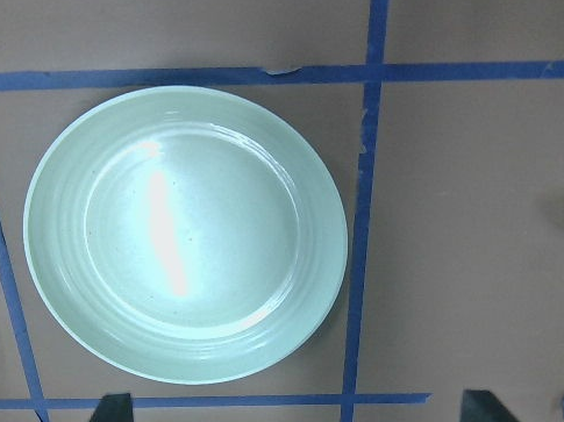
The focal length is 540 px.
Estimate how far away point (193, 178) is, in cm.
33.0
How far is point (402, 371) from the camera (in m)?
0.401
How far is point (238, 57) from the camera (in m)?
0.305
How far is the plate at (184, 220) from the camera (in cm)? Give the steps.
Actual size ≈ 19.3 cm
Opposite edges: (23, 234), (345, 234)
Apparent size = 345 - 23 = 322 px
Distance from the camera = focal length × actual size / apparent size = 540 × 19.3 / 322 = 32.4 cm
